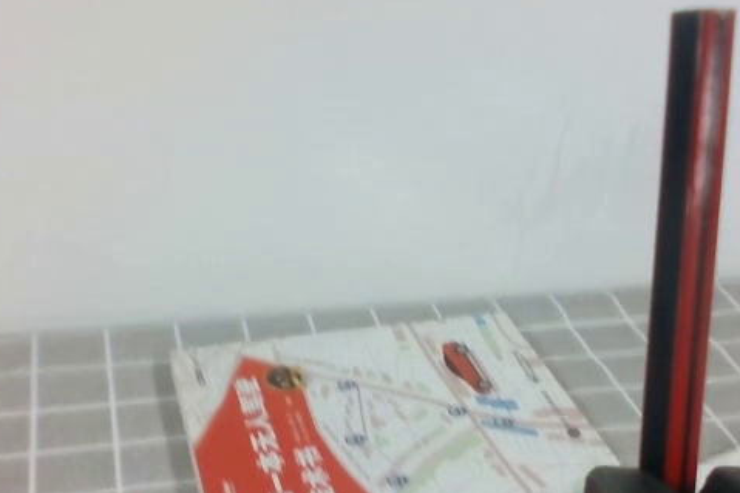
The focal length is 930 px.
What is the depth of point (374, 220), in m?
0.671
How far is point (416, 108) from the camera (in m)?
0.626
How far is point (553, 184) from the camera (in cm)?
68.5
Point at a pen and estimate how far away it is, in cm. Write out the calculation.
Location: (686, 254)
Endpoints: (669, 486), (704, 9)
Size in the image = √((704 - 669)² + (486 - 9)²) = 478 px
Actual size ≈ 5.3 cm
Depth = focal length × actual size / size in the image = 930 × 5.3 / 478 = 10.3 cm
